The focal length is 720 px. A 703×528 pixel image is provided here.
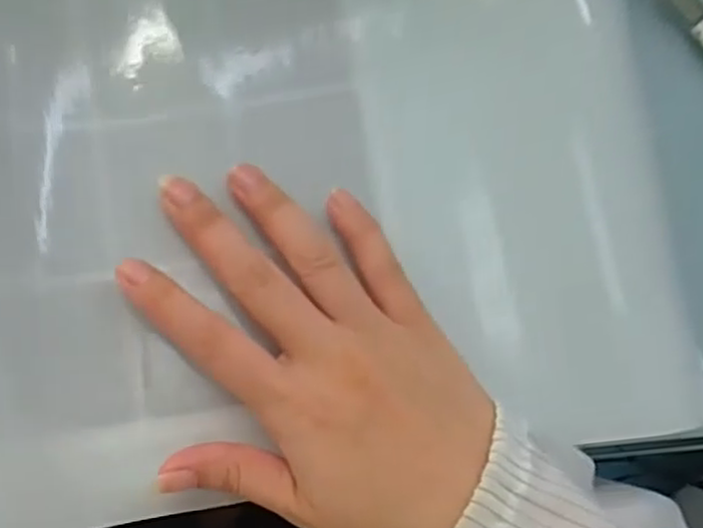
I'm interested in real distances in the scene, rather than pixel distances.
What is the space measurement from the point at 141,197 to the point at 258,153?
0.050m

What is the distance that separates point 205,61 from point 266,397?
139 mm

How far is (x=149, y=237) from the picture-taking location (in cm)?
27.6

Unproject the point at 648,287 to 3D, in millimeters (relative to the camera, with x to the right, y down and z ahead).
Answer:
(106, 13, 317)

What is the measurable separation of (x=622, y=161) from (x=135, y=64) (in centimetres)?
18.8

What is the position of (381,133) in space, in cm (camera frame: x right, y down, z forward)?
(0.7, -4.8, 31.0)

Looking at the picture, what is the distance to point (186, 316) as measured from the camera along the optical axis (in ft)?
0.825

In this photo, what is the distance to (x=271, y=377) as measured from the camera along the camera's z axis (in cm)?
24.7

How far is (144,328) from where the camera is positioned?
26.4 centimetres

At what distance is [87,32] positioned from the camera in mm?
284

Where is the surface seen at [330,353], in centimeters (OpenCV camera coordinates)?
(-0.9, 3.1, 25.2)

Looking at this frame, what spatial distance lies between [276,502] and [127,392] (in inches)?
2.67

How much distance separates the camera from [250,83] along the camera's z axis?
0.997ft

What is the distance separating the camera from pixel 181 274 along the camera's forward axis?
0.276 metres

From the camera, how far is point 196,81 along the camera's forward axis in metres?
0.298

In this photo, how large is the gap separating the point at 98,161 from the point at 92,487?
0.405ft

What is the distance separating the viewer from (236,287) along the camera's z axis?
0.862ft
